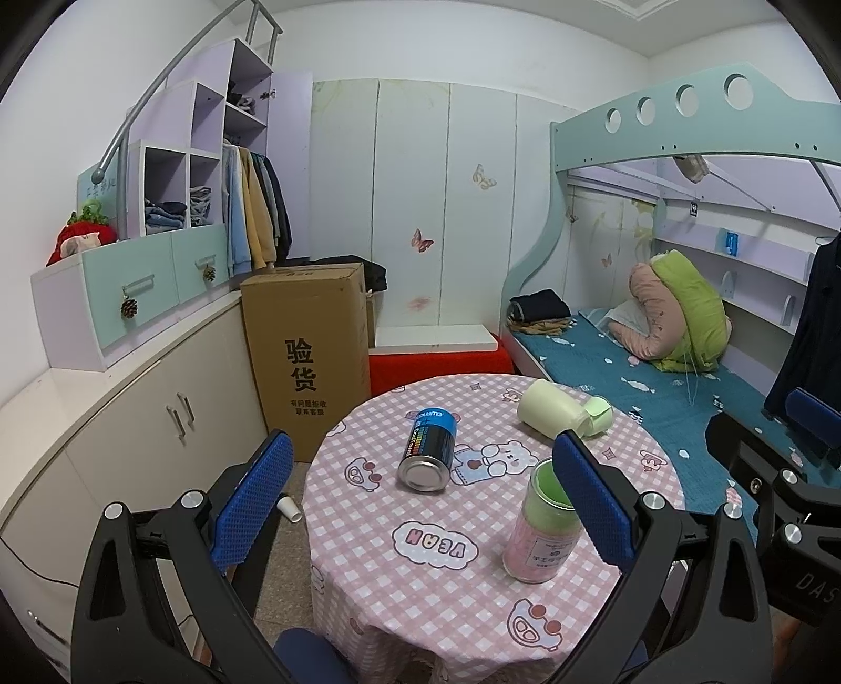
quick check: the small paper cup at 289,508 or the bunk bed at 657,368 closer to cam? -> small paper cup
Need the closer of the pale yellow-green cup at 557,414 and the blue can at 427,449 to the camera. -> blue can
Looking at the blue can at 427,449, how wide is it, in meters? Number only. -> 0.062
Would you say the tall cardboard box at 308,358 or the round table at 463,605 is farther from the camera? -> tall cardboard box
